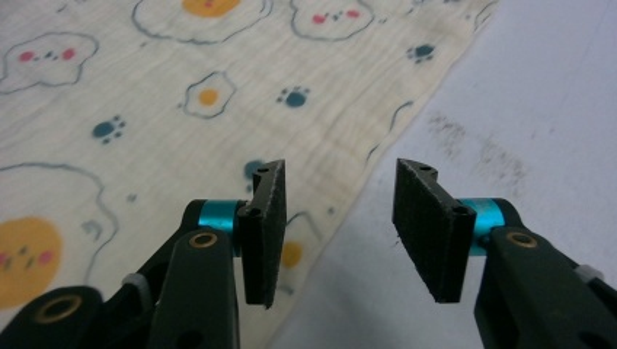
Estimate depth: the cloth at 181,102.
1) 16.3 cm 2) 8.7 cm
1)
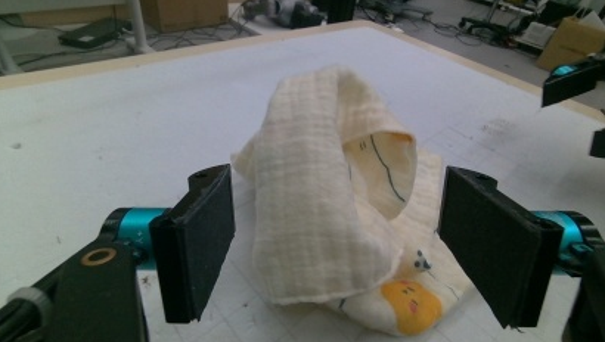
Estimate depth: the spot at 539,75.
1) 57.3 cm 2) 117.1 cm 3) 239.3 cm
3)
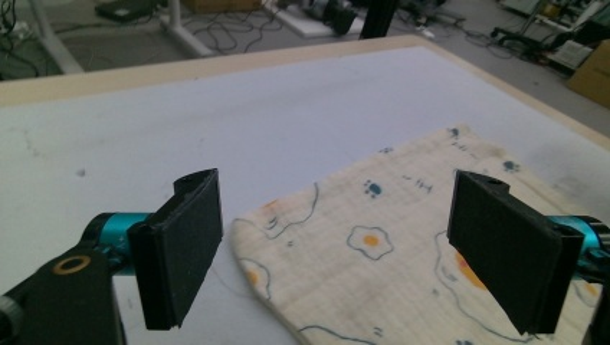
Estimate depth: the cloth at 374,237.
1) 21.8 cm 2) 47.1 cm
1)
